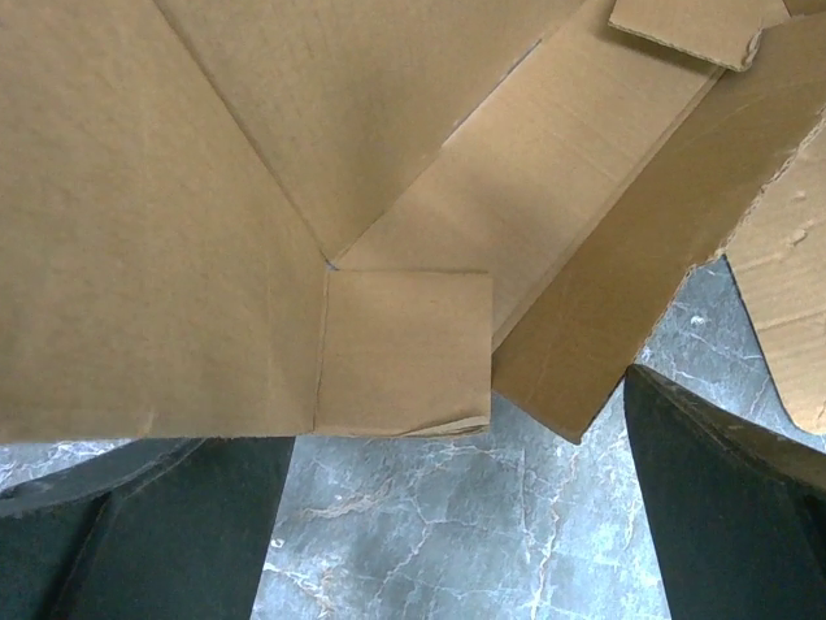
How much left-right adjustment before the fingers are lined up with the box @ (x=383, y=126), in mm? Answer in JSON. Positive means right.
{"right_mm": -20}
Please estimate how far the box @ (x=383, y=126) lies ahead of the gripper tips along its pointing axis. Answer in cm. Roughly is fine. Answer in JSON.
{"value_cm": 5}
